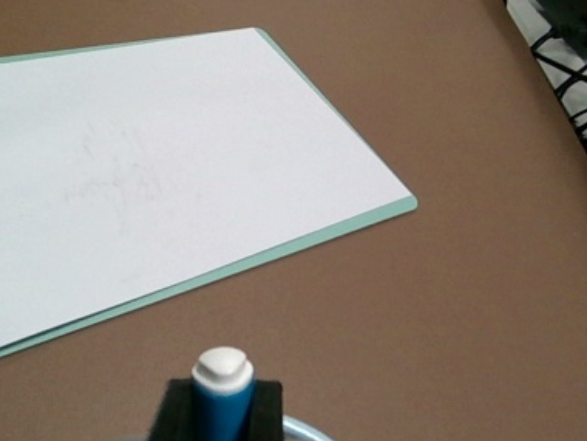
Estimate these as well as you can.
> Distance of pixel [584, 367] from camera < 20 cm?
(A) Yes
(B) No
(B) No
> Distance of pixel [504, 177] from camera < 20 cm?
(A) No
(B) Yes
(A) No
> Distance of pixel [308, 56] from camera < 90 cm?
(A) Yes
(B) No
(A) Yes
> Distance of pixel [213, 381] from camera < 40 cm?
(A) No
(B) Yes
(B) Yes
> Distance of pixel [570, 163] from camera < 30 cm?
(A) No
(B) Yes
(A) No
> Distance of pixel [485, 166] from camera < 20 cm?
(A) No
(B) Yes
(A) No
